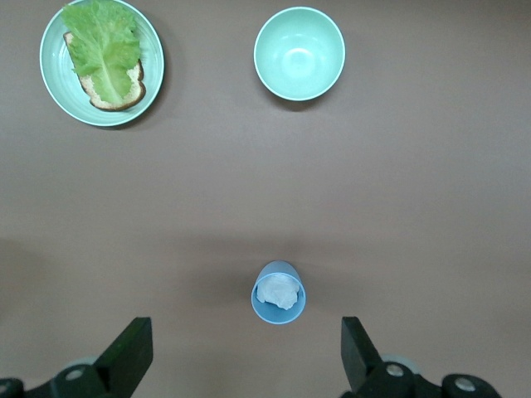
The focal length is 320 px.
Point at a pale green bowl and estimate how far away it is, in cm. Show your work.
Pixel: (299, 46)
Edge pixels: (254, 53), (344, 53)
Span in the image = 344 - 254 = 90 px
Real span ~ 13.7 cm
Distance from the camera = focal length * real span / span in the image = 320 * 13.7 / 90 = 48.7 cm
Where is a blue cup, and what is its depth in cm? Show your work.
Pixel: (268, 311)
Edge pixels: (251, 292), (304, 292)
Span in the image = 304 - 251 = 53 px
Real span ~ 8.3 cm
Distance from the camera = focal length * real span / span in the image = 320 * 8.3 / 53 = 50.1 cm
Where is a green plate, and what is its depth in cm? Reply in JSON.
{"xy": [61, 82], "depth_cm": 53.0}
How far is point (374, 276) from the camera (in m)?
0.564
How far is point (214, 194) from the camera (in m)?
0.555
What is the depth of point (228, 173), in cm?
55.0
